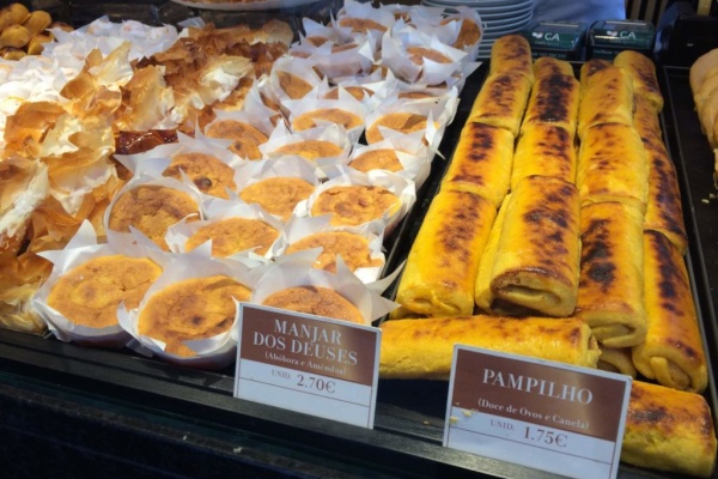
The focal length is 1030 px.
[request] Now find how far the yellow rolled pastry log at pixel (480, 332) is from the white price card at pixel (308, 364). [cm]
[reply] ~10.2cm
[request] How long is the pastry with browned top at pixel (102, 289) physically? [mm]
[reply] ~72mm
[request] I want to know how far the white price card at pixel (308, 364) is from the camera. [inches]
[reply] ~21.3in
